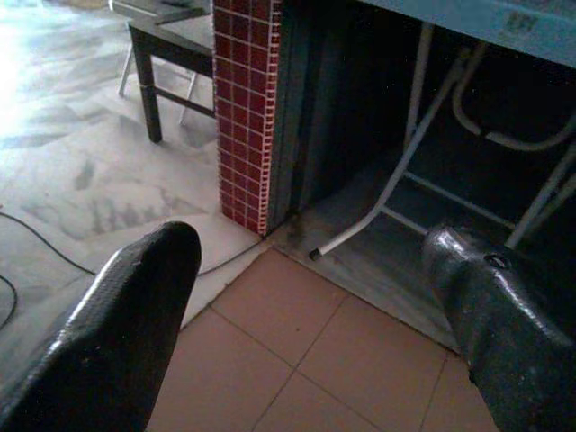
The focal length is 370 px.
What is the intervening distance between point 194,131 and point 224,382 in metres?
0.941

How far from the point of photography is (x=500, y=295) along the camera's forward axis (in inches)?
2.63

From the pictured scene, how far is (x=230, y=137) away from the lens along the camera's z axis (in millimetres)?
885

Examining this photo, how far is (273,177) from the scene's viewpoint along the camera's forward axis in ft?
3.029

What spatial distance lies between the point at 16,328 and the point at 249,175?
24.14 inches

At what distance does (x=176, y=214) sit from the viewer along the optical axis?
1066 mm

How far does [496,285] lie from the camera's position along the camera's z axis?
69mm

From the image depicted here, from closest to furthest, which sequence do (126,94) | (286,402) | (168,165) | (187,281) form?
1. (187,281)
2. (286,402)
3. (168,165)
4. (126,94)

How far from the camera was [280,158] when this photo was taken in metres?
0.906

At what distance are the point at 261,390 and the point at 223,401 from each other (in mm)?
79

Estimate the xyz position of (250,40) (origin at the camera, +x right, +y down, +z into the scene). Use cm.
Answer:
(-7.9, -33.6, 70.6)

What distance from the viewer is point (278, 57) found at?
27.99 inches

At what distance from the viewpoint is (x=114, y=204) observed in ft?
3.505

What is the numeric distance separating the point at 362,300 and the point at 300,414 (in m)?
0.313

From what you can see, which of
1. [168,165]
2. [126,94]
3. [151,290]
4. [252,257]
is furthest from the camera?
[126,94]

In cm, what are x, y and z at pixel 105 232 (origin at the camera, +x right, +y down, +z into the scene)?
(-50.4, 4.8, 99.1)

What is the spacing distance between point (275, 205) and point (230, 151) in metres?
0.192

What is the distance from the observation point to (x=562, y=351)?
56 mm

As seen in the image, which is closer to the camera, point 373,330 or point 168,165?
point 373,330

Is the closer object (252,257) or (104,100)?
(252,257)

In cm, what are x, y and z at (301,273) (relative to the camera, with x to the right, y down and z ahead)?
(2.5, 15.4, 97.2)

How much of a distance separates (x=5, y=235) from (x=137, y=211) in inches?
12.85

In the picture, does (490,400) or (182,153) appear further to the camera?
(182,153)
